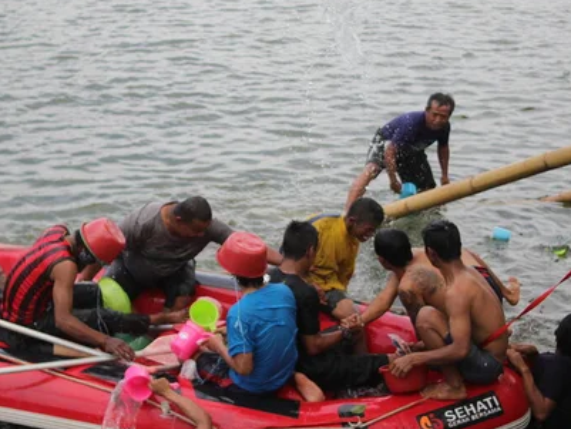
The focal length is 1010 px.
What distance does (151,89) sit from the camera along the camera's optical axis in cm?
1462

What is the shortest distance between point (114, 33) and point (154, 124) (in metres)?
4.01

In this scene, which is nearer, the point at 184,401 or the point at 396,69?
the point at 184,401

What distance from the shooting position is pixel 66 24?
56.6 feet

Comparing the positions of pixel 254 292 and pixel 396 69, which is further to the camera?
pixel 396 69

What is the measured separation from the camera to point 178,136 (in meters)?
13.2

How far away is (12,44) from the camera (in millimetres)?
16142

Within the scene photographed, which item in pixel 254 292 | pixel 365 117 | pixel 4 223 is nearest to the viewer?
pixel 254 292

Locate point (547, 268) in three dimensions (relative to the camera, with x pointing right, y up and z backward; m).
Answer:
(2.61, -0.54, -10.22)

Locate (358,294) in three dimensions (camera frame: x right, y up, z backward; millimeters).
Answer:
(689, -758, -9667)

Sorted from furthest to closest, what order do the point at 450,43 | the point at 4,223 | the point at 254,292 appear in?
the point at 450,43
the point at 4,223
the point at 254,292

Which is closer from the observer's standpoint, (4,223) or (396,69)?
(4,223)

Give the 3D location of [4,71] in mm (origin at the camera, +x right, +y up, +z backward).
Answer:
(-4207, 2137, -15012)

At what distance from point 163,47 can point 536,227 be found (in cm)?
763

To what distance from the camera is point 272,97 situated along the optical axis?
573 inches

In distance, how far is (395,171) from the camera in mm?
10750

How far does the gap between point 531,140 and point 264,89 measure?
3963mm

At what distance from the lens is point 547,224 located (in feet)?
36.6

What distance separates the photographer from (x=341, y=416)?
22.3 feet

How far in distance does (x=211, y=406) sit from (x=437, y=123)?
185 inches

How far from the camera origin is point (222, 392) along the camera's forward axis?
7.00 metres

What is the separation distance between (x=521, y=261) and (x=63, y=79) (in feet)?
25.1

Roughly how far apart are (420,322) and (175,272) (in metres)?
2.26
